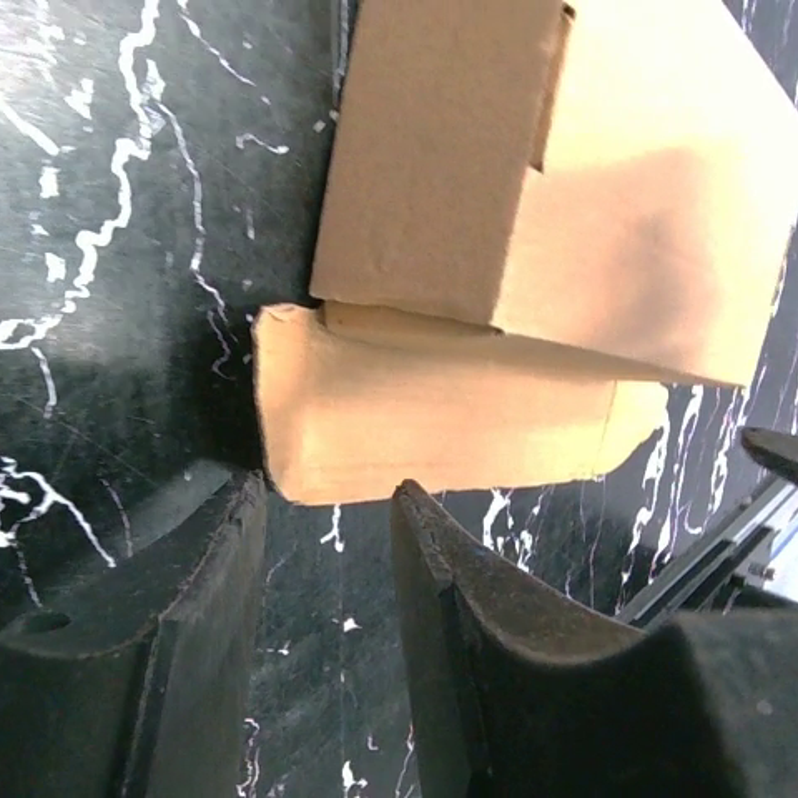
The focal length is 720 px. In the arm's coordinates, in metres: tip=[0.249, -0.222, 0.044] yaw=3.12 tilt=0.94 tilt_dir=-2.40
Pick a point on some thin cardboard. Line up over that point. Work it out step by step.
Thin cardboard: at (576, 140)
Going straight down, the gripper lands at: (238, 456)
Offset right in the image ≈ 0.043 m
Offset up in the image ≈ 0.070 m
Image right, in the arm's axes = (cos(yaw), sin(yaw)) = (cos(3.12), sin(3.12)) = (-1.000, 0.022)
Image up, in the arm's axes = (-sin(yaw), cos(yaw)) = (-0.022, -1.000)
Move = offset right × image right + offset up × image up = 0.043 × (-1.000, 0.022) + 0.070 × (-0.022, -1.000) = (-0.045, -0.069) m
New position = tip + move = (0.249, -0.222) + (-0.045, -0.069) = (0.204, -0.291) m
Distance to move = √((-0.045)² + (-0.069)²) = 0.082 m
Lined up already (within 0.02 m)? 0.082 ≥ 0.02, so no
